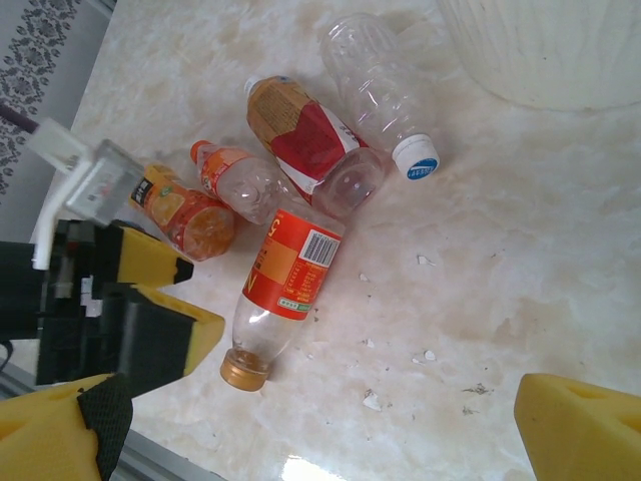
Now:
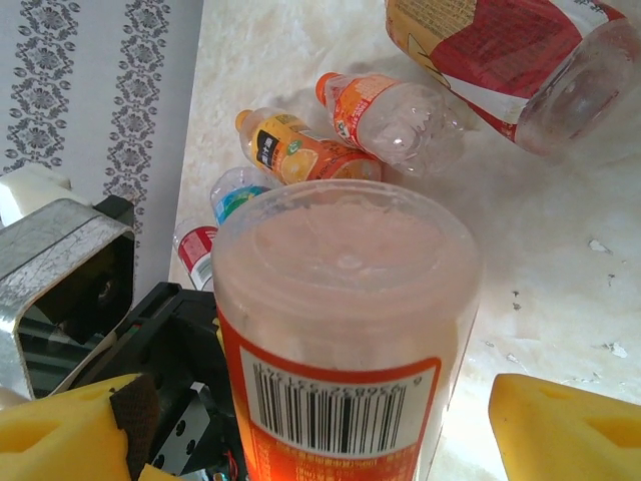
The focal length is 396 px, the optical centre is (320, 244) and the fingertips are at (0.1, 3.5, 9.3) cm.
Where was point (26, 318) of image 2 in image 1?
out of view
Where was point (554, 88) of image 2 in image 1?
[333, 177]
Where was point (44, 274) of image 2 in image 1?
out of view
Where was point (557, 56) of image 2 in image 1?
[334, 159]
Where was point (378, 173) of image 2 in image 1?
[230, 218]
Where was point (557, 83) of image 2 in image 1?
[335, 174]
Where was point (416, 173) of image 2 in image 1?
[256, 220]
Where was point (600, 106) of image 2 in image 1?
[368, 193]
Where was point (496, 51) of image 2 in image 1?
[305, 150]
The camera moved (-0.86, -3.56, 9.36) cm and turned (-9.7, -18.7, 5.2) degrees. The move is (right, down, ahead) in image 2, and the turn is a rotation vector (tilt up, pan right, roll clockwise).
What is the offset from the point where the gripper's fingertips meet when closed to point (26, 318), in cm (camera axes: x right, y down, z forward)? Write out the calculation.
In image 1: out of view, so can't triangulate
Estimated depth ≈ 10.0 cm
Right of the camera ≈ -7.6 cm
Down from the camera ≈ 1.9 cm
From the fingertips = (right, down, depth) − fingertips = (-7.6, 1.9, 10.0) − (0.1, 3.5, 9.3) = (-7.7, -1.6, 0.7) cm
Would the fingertips close on that exact spot? no
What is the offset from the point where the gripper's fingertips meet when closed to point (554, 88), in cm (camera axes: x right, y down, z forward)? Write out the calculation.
In image 1: (333, 177)
Lens distortion: small
Without the rotation = (333, 177) rotated by (9.7, 18.7, -5.2) degrees = (462, 90)
Shift in x = 462 − 554 = -92 px
Pixels from centre = 462 − 320 = 142 px
Depth = (focal length × move right − pixels from centre × move ahead) ÷ shift = (396 × (-0.86) − 142 × 9.36) ÷ (-92) = (-340.56 − 1329.12) ÷ (-92) = -1669.68 ÷ (-92) = 18.1 cm
Right of the camera ≈ 10.8 cm
Down from the camera ≈ -7.3 cm
From the fingertips = (right, down, depth) − fingertips = (10.8, -7.3, 18.1) − (0.1, 3.5, 9.3) = (10.7, -10.8, 8.8) cm
Would the fingertips close on that exact spot? no
